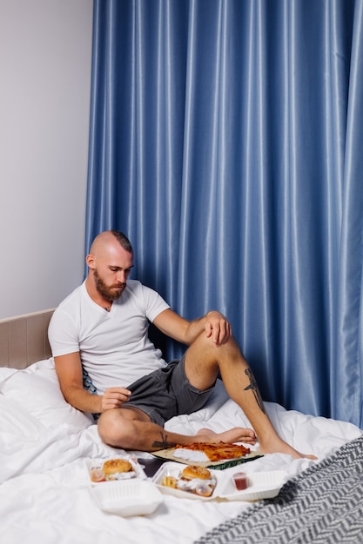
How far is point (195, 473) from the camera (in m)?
1.624
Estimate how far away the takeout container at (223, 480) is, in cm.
153.8
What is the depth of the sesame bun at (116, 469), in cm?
162.5
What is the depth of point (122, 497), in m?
1.475
